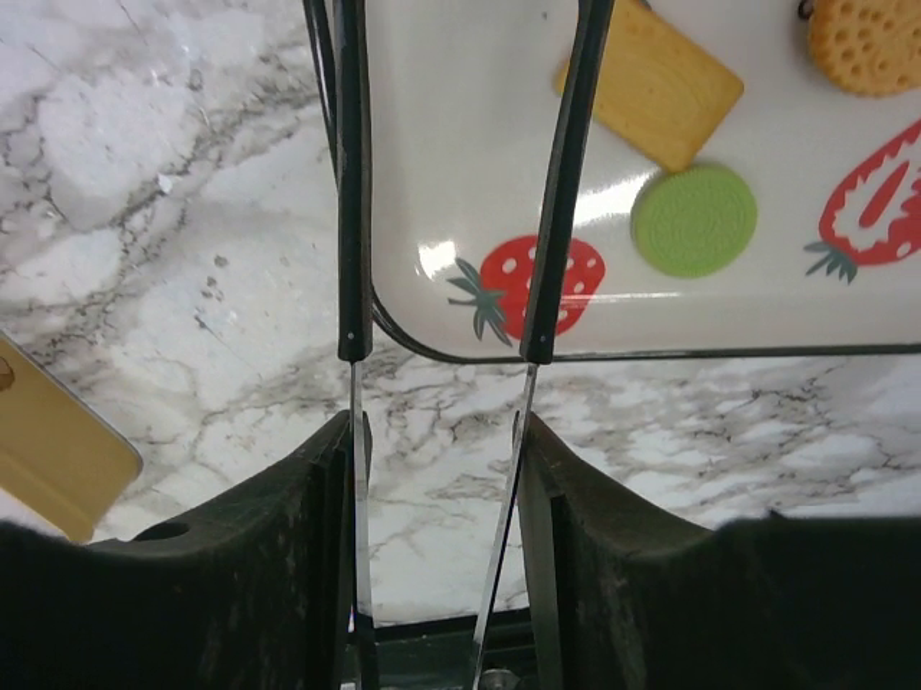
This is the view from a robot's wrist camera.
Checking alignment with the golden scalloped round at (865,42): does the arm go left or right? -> right
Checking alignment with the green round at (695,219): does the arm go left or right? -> right
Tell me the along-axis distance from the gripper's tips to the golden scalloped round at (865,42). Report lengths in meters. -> 0.097 m
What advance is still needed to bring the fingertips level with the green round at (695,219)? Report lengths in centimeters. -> 9.2 cm
